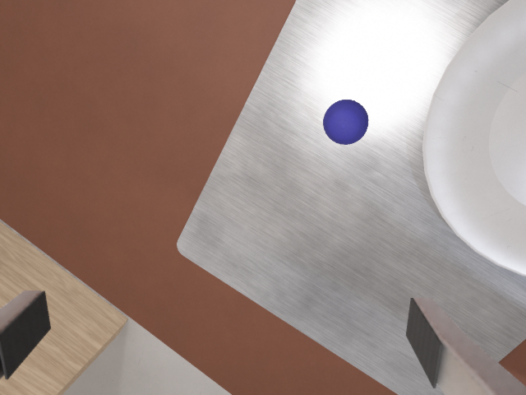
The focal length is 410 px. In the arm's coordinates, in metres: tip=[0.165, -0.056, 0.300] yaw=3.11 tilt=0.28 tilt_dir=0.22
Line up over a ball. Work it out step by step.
Ball: at (345, 122)
Where the gripper would land: (340, 125)
Gap right in the image ≈ 0.004 m
Gap up in the image ≈ 0.003 m
Image right, in the arm's axes = (cos(yaw), sin(yaw)) = (cos(3.11), sin(3.11)) = (-1.000, 0.032)
Image up, in the arm's axes = (-sin(yaw), cos(yaw)) = (-0.032, -1.000)
Move = gap right × image right + gap up × image up = 0.004 × (-1.000, 0.032) + 0.003 × (-0.032, -1.000) = (-0.004, -0.003) m
Target = tip + move = (0.165, -0.056) + (-0.004, -0.003) = (0.161, -0.059) m
Distance to move = √((-0.004)² + (-0.003)²) = 0.005 m
Lined up before the move (within 0.02 m)? 0.005 < 0.02, so yes
